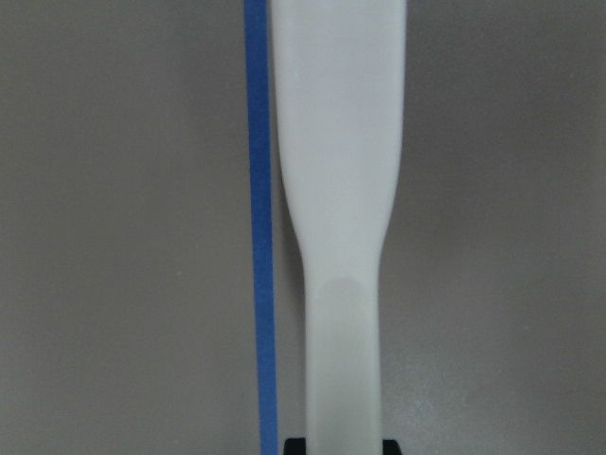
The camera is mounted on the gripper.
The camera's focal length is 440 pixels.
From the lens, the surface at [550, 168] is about 19 cm away.
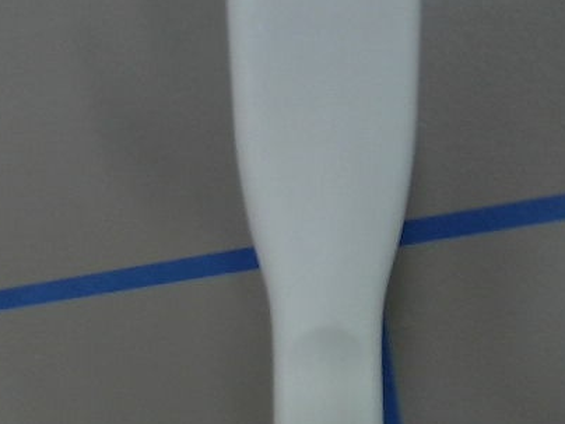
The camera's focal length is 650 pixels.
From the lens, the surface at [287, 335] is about 13 cm away.
